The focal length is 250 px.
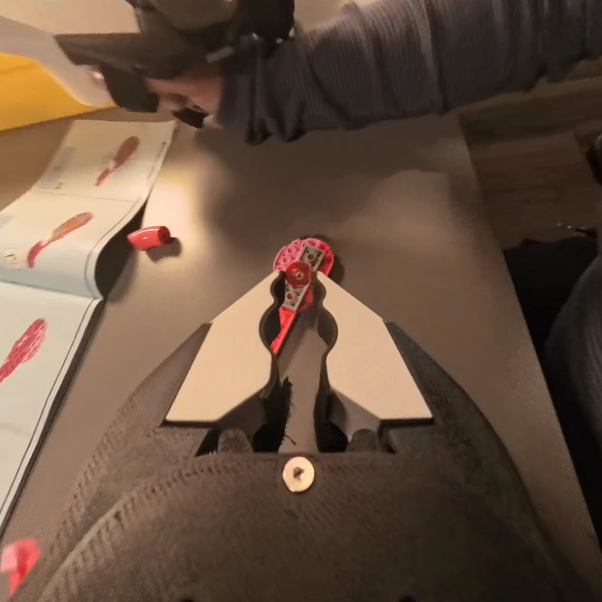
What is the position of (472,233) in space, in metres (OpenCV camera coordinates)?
(0.124, -0.049, 0.184)

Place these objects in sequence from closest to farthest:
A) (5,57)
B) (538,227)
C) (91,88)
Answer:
(91,88) → (5,57) → (538,227)

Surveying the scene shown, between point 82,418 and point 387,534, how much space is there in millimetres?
218

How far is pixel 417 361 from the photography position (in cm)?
8.0

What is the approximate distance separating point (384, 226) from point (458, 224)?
52 mm

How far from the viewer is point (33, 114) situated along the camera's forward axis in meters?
0.269

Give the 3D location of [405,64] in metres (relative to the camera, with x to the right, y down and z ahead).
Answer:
(0.075, -0.170, 0.181)

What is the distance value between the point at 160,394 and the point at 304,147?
9.06 inches

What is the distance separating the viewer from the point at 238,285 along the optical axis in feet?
0.637

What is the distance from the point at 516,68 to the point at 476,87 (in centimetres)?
2.6

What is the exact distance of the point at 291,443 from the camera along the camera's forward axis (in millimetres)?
158

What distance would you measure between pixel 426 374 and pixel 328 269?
118 mm

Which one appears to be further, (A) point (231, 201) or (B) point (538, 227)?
(B) point (538, 227)

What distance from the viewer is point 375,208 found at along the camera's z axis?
0.655 ft

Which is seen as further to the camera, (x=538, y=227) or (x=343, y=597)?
(x=538, y=227)

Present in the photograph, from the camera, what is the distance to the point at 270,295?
11.0 cm

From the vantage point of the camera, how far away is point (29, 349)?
194 millimetres

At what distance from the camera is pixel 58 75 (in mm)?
151

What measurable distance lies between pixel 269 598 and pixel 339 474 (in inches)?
0.79

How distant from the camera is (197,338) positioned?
0.088 metres

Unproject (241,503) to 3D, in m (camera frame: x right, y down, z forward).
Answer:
(-0.011, 0.036, 0.046)

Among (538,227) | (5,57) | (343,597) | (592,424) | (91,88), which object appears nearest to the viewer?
(343,597)

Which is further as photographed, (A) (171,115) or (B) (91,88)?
(A) (171,115)
